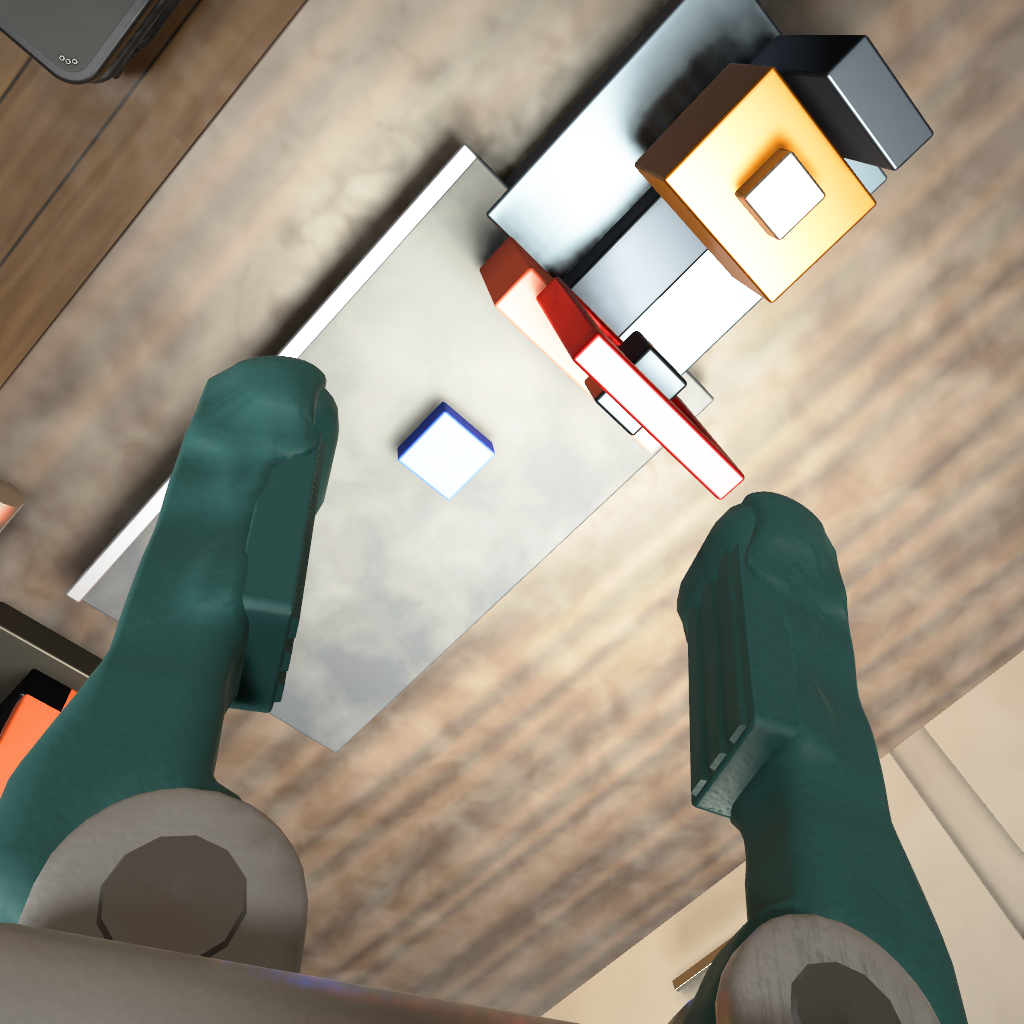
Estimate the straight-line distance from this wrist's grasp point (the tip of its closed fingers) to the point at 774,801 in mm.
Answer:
51

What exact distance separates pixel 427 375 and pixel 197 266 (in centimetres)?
14.8

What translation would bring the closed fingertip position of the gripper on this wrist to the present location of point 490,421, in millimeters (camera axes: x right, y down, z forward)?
(-15, -56, 455)

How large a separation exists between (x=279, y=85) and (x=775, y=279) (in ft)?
0.945

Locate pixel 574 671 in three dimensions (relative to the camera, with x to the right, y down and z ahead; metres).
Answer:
(0.049, 0.125, 0.712)

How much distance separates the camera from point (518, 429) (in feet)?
1.912

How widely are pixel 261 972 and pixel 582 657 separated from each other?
66.9cm

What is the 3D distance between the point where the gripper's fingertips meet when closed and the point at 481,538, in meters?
0.494

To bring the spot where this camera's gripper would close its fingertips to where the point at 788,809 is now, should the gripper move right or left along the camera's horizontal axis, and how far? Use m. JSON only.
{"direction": "right", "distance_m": 0.026}

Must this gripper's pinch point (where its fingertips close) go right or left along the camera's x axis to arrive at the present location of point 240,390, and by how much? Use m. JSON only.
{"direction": "left", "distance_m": 0.032}

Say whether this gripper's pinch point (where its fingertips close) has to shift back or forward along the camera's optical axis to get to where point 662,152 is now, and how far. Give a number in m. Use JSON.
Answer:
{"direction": "forward", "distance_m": 0.342}

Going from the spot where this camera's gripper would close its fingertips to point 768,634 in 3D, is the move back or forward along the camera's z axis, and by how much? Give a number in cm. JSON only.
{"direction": "back", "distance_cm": 2.0}

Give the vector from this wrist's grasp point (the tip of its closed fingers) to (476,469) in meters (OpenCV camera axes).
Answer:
(-0.023, -0.025, 0.448)

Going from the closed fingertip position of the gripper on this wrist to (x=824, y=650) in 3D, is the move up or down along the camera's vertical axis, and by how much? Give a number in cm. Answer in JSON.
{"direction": "down", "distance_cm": 1.8}

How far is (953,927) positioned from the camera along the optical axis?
1.812m

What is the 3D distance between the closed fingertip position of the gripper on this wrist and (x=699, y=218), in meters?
0.369

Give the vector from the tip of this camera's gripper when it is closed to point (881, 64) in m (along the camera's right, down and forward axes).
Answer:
(0.165, -0.200, 0.288)

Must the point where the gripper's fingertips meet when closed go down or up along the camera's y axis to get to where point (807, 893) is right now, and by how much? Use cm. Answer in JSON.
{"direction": "down", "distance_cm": 3.5}

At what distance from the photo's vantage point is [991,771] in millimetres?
1946

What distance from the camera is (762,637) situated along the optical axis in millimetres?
103
